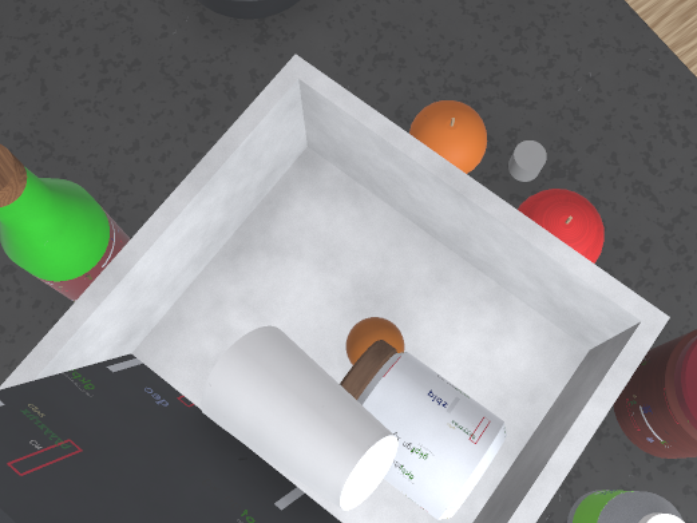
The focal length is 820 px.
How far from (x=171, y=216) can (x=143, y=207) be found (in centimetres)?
13.8

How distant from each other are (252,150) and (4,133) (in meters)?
0.238

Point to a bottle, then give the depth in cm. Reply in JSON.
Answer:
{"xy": [40, 218], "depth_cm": 46.2}

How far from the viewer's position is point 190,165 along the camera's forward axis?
665 mm

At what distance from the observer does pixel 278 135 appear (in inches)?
23.30

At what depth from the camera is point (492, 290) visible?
63.4cm

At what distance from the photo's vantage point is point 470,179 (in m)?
0.533

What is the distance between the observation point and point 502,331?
62.6cm

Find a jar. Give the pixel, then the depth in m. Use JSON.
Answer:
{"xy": [426, 427], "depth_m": 0.504}

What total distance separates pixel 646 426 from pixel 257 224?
1.058ft

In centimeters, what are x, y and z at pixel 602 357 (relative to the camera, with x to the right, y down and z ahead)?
(17.1, 6.5, 54.9)

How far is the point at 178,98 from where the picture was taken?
680 millimetres

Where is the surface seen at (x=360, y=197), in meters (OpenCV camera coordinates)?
(0.010, -0.051, 0.654)

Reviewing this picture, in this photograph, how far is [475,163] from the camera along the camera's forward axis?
0.628 meters

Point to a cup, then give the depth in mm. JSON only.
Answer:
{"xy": [299, 417], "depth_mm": 466}

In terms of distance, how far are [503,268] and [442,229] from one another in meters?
0.055

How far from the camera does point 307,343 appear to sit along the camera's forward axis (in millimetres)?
624
